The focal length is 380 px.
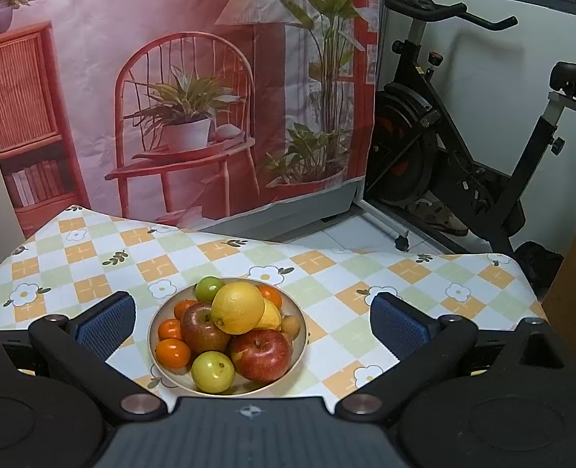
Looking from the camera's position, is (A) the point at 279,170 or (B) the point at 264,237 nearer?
(A) the point at 279,170

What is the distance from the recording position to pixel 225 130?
107.1 cm

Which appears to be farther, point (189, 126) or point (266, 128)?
point (266, 128)

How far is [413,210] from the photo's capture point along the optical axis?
62.44 inches

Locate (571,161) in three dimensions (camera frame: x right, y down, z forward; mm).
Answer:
(1057, -234, 1080)

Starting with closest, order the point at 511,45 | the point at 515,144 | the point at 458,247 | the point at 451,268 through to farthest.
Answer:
the point at 451,268 < the point at 511,45 < the point at 515,144 < the point at 458,247

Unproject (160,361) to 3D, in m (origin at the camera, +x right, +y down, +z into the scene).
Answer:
(-0.145, 0.151, 0.406)

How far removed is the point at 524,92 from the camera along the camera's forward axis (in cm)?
113.6

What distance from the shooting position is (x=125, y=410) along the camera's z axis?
54 mm

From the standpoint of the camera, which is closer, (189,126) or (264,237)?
(189,126)

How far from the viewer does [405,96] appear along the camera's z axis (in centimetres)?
129.8

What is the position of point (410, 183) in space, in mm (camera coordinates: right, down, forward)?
(490, -193, 1443)

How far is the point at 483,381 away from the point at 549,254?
4.990ft

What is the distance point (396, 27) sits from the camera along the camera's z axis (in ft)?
4.193

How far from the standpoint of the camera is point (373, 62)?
1.239 metres

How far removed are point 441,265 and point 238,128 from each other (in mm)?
737

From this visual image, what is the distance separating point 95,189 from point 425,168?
114.0cm

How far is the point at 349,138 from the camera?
1.354 m

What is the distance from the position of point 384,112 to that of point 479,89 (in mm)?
421

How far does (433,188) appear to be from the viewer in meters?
1.397

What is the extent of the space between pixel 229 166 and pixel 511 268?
84.8cm

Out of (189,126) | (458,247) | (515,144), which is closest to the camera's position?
(189,126)

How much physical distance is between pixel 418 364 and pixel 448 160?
52.03 inches
